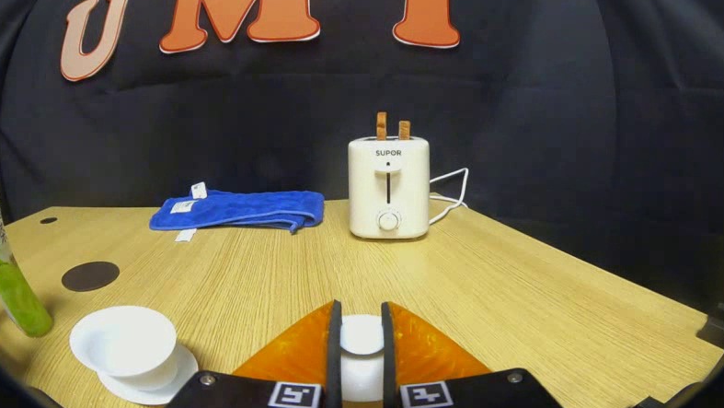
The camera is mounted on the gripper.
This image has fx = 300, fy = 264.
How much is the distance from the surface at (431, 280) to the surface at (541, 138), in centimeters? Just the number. 57.2
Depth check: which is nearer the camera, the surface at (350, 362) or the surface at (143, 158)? surface at (350, 362)
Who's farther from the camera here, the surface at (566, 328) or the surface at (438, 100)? surface at (438, 100)
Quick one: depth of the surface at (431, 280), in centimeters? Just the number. 33.1
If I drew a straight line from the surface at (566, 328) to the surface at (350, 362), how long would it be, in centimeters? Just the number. 22.9
